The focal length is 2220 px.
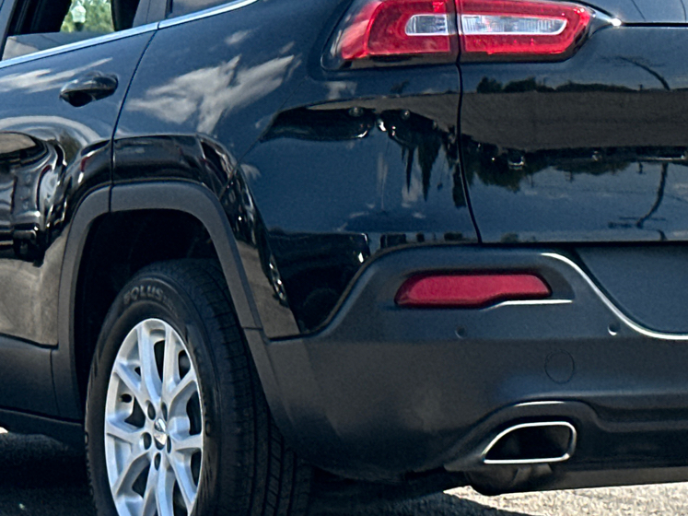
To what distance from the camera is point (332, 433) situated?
491 centimetres

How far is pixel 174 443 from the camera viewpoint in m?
5.34

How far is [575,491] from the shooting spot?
7337 millimetres

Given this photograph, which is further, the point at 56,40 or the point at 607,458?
the point at 56,40

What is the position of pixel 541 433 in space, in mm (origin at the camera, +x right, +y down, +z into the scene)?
(430, 383, 4856)

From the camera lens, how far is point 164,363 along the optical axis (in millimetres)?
5398

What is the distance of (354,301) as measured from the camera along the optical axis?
4.78 m

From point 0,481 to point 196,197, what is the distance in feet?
8.43

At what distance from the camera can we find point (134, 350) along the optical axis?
5.50 m

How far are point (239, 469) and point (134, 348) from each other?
1.82 feet

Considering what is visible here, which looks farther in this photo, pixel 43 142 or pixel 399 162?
pixel 43 142

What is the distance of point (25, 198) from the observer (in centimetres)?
592

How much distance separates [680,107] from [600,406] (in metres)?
0.69

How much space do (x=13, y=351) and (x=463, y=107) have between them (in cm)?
181

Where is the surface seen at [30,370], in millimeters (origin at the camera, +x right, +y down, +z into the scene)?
(-842, 303, 5992)

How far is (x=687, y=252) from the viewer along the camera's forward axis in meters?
4.93

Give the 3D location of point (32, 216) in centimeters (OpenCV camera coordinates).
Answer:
(-82, -11, 589)

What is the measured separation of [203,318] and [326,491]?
55cm

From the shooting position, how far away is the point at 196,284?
5.25 metres

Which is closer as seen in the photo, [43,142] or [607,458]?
[607,458]

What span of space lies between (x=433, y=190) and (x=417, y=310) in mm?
260
